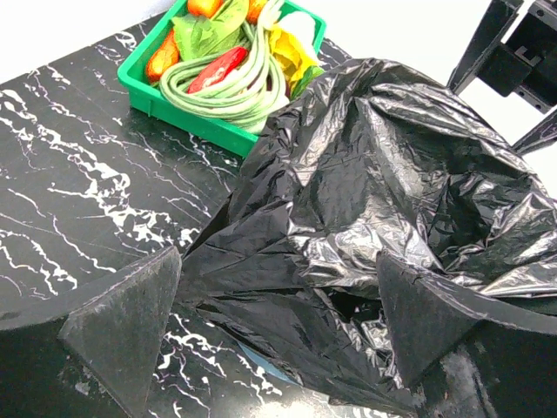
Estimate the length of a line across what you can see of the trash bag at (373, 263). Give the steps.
Real size: about 26.4 cm
Opposite edges: (296, 380), (474, 112)
Size in pixels = sqrt((474 - 296)^2 + (380 - 112)^2) = 322 px
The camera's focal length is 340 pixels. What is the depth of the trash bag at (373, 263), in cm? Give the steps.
Depth = focal length * real size / size in pixels = 340 * 26.4 / 322 = 27.9 cm
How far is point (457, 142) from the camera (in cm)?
28.5
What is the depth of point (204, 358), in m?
0.385
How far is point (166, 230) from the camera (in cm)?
43.6
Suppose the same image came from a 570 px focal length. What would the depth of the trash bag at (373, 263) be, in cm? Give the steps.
Depth = focal length * real size / size in pixels = 570 * 26.4 / 322 = 46.7 cm
